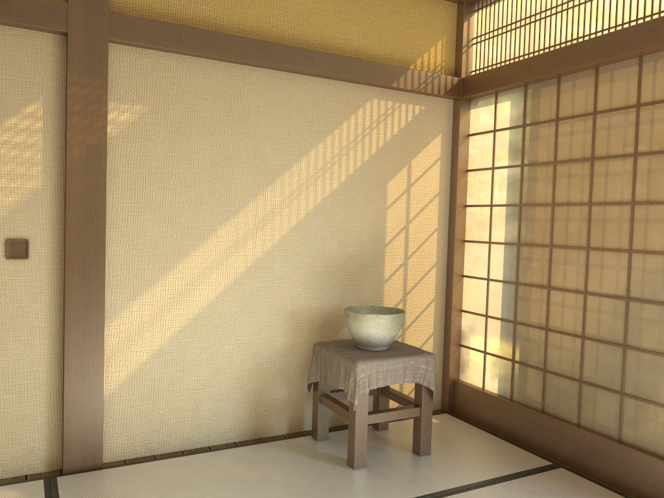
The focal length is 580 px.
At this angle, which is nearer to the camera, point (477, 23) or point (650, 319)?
point (650, 319)

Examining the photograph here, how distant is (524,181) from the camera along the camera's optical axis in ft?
11.9

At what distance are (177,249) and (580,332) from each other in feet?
7.61

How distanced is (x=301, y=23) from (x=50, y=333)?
7.46 ft

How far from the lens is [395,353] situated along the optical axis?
3257mm

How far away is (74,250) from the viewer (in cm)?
290

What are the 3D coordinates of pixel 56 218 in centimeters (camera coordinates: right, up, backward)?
(-140, 16, -293)

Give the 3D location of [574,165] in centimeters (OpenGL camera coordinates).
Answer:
(139, 48, -330)

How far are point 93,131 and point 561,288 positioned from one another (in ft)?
8.93

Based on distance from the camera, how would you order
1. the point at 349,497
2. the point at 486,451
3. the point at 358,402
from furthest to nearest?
the point at 486,451 > the point at 358,402 > the point at 349,497

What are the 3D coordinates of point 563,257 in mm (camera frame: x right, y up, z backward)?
(1353, -47, -3356)

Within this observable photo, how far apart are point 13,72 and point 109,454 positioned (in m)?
2.02

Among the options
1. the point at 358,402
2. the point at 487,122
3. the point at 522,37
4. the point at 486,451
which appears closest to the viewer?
the point at 358,402

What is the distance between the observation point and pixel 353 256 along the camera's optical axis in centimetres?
377

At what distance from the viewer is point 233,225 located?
3.37 metres

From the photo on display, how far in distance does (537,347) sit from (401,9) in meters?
2.36

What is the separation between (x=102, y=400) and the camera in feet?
9.86

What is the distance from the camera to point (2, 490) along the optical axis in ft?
8.97

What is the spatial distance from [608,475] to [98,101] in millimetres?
3285

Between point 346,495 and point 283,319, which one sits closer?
point 346,495

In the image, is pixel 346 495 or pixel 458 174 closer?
pixel 346 495

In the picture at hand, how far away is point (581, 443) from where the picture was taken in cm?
318

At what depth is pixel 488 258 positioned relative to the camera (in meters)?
3.89
